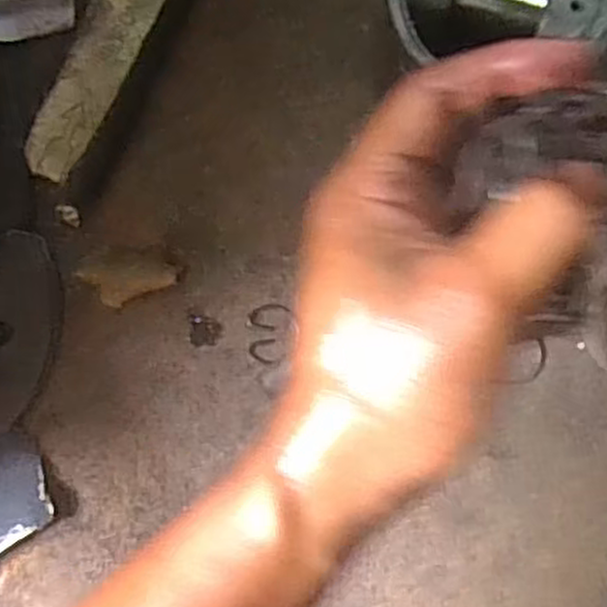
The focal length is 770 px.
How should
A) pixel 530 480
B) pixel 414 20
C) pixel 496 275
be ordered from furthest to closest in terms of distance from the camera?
pixel 530 480
pixel 414 20
pixel 496 275

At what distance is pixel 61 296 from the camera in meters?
0.415

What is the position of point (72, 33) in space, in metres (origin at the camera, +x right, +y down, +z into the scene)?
(-0.124, -0.145, 0.407)

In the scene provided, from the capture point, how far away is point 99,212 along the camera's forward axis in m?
0.415

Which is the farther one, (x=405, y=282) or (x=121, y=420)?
(x=121, y=420)

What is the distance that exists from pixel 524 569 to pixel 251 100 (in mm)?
282

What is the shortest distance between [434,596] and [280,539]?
231 mm

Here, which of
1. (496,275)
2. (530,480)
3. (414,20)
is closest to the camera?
(496,275)

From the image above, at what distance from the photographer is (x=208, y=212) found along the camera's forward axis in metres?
0.411

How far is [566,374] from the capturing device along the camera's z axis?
0.389 m

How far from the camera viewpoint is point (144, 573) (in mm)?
210

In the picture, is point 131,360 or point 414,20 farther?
point 131,360

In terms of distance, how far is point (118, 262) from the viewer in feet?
1.332

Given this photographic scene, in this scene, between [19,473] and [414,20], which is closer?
[414,20]

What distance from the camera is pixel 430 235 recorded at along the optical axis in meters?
0.208

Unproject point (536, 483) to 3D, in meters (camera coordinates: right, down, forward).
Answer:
(0.119, 0.092, 0.394)

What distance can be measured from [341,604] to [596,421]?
163 mm

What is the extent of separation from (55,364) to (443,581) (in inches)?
9.36

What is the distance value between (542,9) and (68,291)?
0.272 m

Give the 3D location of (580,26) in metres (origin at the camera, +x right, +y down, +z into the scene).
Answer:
(0.111, -0.111, 0.309)

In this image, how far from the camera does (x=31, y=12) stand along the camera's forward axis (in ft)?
1.323

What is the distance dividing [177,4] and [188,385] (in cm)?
20.3

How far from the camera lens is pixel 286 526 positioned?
203mm
